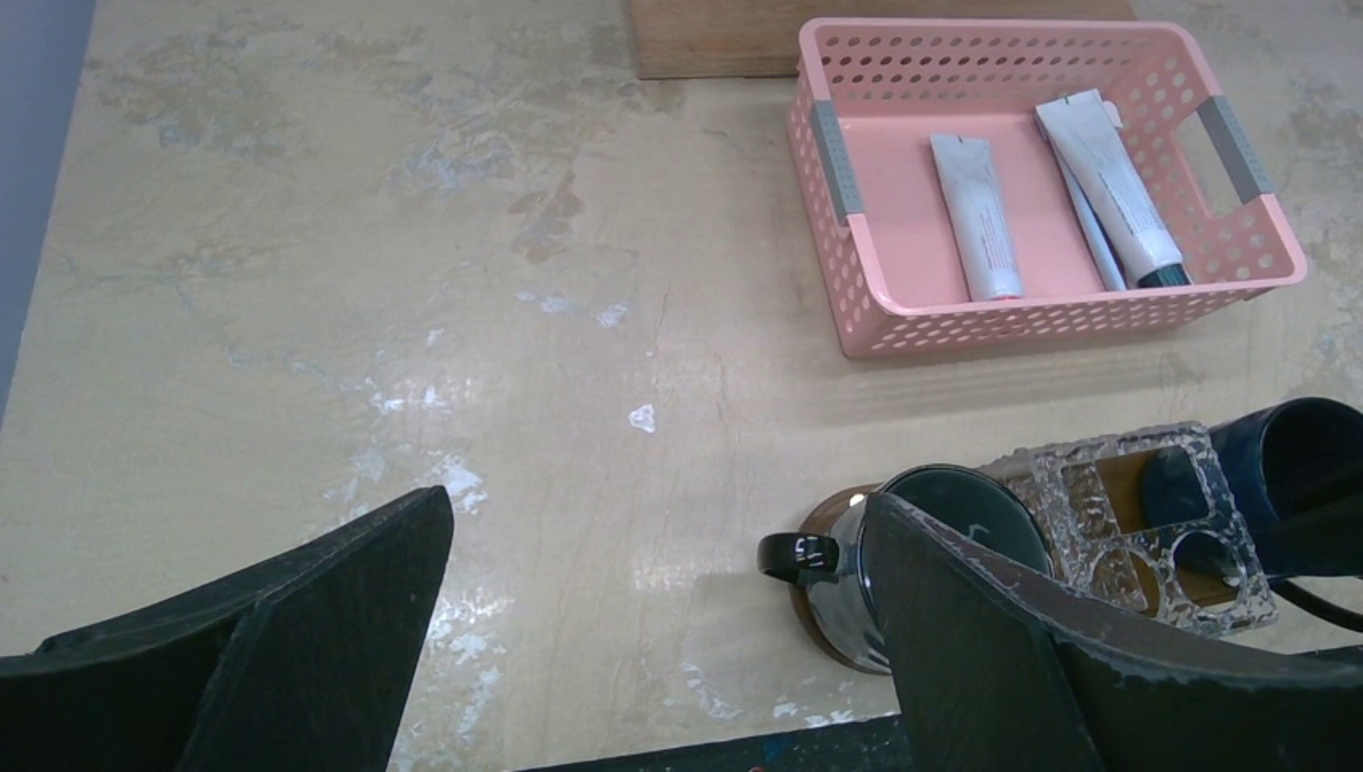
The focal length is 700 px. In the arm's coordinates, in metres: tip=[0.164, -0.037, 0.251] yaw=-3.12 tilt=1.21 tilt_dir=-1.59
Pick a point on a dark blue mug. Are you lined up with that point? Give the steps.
Dark blue mug: pixel (1289, 449)
Spot straight below the gripper: (615, 598)
Offset right in the picture ≈ 0.368 m
Offset up in the picture ≈ 0.079 m
Picture right, in the arm's axes = (cos(yaw), sin(yaw)) = (cos(-3.12), sin(-3.12)) = (-1.000, -0.022)
Picture up, in the arm's axes = (-sin(yaw), cos(yaw)) = (0.022, -1.000)
Move = offset right × picture right + offset up × picture up = 0.368 × (-1.000, -0.022) + 0.079 × (0.022, -1.000) = (-0.366, -0.087) m
Goal = tip + move = (0.164, -0.037) + (-0.366, -0.087) = (-0.202, -0.124) m
Distance to move = √((-0.366)² + (-0.087)²) = 0.376 m
Lined up (within 0.02 m)? 0.376 ≥ 0.02, so no
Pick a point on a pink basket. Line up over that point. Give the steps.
Pink basket: pixel (905, 79)
Spot straight below the gripper: (615, 598)
Offset right in the picture ≈ 0.187 m
Offset up in the picture ≈ 0.352 m
Picture right, in the arm's axes = (cos(yaw), sin(yaw)) = (cos(-3.12), sin(-3.12)) = (-1.000, -0.022)
Picture up, in the arm's axes = (-sin(yaw), cos(yaw)) = (0.022, -1.000)
Move = offset right × picture right + offset up × picture up = 0.187 × (-1.000, -0.022) + 0.352 × (0.022, -1.000) = (-0.179, -0.356) m
Goal = tip + move = (0.164, -0.037) + (-0.179, -0.356) = (-0.015, -0.393) m
Distance to move = √((-0.179)² + (-0.356)²) = 0.398 m
Lined up before moving (within 0.02 m)? 0.398 ≥ 0.02, so no
